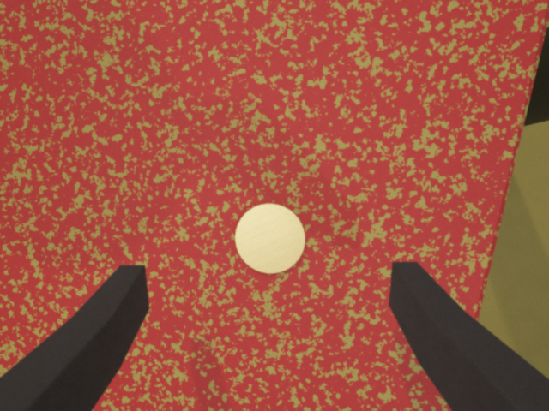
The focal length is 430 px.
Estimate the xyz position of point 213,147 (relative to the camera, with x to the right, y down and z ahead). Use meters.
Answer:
(-0.021, -0.019, 0.146)

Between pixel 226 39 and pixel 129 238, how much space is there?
75 mm

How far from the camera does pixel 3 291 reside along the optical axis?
0.524 ft

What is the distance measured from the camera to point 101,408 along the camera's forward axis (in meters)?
0.158

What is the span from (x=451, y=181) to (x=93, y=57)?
0.126 metres

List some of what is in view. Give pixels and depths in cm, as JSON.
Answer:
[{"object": "coin", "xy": [270, 238], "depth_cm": 14.3}]

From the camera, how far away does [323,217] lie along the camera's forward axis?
14.3cm

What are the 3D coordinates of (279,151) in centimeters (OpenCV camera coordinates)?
(0.2, -1.8, 14.3)

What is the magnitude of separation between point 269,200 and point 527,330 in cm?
83.0

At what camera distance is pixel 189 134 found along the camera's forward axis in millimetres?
146

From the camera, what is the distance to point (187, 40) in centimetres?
14.4

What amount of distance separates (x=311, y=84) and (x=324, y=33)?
0.053 ft

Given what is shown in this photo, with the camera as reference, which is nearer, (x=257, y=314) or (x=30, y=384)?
(x=30, y=384)

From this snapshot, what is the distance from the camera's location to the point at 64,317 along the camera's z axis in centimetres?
15.7

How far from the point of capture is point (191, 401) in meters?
0.154

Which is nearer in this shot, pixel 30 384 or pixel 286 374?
pixel 30 384

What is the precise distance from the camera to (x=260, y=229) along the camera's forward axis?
0.144 metres
